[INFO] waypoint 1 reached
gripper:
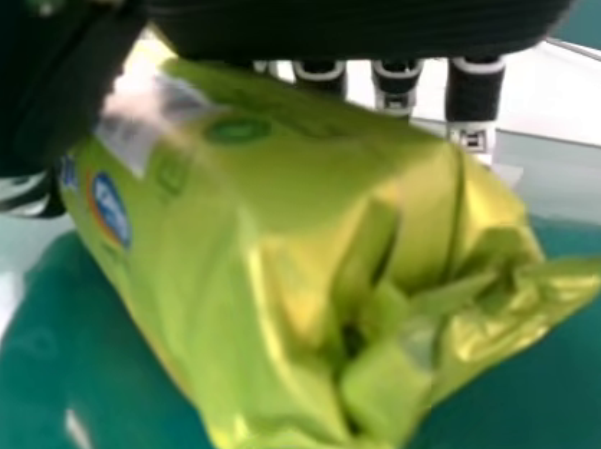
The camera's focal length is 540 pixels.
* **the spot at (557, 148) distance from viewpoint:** 44.3 cm.
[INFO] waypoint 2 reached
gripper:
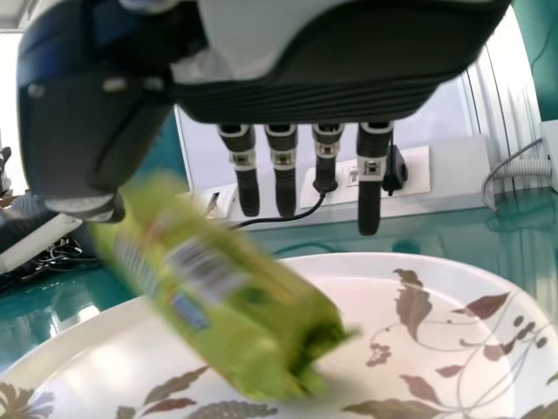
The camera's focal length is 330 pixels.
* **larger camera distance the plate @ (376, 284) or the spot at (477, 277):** The plate @ (376, 284).
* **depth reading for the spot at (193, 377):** 14.7 cm.
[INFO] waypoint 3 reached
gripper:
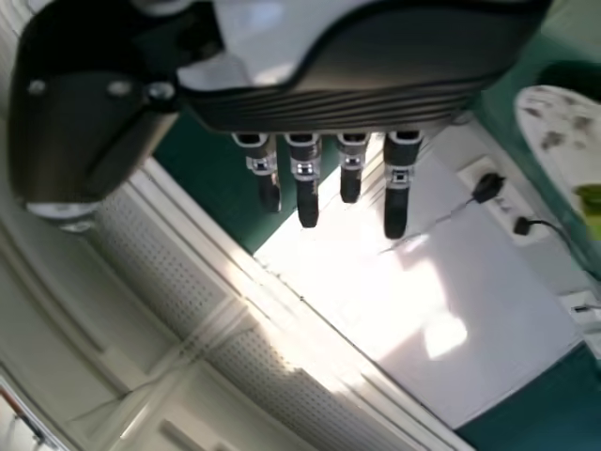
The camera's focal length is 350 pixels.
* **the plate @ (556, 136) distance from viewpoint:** 31.3 cm.
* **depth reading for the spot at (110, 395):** 64.0 cm.
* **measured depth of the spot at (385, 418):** 88.7 cm.
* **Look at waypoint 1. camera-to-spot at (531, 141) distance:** 45.0 cm.
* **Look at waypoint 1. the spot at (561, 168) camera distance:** 39.5 cm.
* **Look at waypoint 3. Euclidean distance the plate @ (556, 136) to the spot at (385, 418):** 85.1 cm.
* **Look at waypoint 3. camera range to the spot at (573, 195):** 37.2 cm.
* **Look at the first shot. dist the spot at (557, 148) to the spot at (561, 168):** 5.8 cm.
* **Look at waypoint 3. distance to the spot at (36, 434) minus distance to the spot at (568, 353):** -29.8 cm.
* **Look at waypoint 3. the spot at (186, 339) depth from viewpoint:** 90.9 cm.
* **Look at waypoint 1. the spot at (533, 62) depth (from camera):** 47.1 cm.
